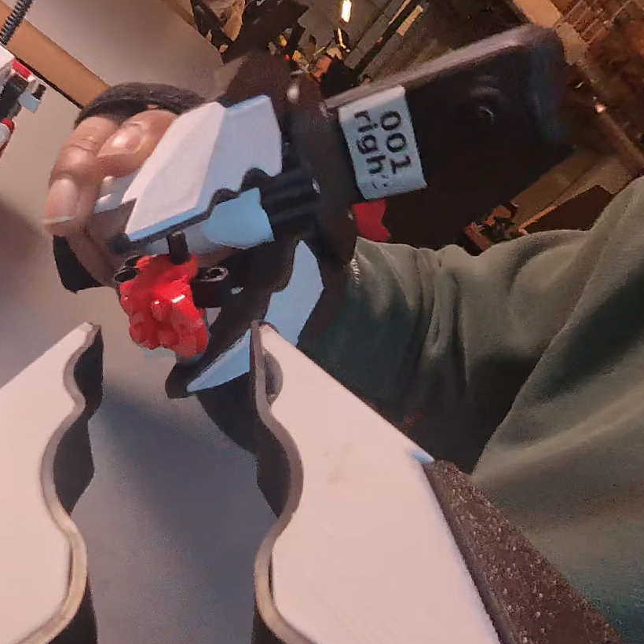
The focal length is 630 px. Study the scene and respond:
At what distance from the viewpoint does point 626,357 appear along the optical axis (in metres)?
0.384

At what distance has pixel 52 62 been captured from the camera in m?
0.593

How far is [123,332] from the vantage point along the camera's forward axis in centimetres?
36.0

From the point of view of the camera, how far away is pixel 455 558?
0.268 feet

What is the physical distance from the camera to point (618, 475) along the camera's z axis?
0.310 m

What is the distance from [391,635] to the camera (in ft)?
0.227

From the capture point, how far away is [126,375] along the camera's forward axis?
1.078ft

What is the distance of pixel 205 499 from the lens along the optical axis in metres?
0.298

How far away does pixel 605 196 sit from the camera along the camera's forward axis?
3.445 meters
